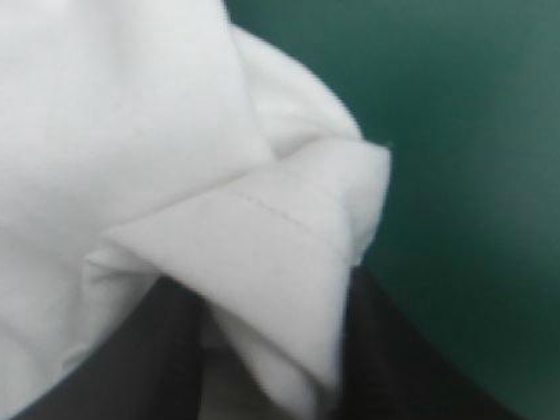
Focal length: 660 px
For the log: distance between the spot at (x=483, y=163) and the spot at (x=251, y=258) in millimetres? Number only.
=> 45
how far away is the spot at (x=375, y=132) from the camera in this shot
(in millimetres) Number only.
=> 120
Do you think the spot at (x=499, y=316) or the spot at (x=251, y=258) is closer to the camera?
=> spot at (x=251, y=258)
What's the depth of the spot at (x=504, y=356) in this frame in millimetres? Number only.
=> 124
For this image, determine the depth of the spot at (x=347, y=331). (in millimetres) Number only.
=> 104
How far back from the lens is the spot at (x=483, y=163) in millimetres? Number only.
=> 117
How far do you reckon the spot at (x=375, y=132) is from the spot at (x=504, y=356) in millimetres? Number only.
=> 46
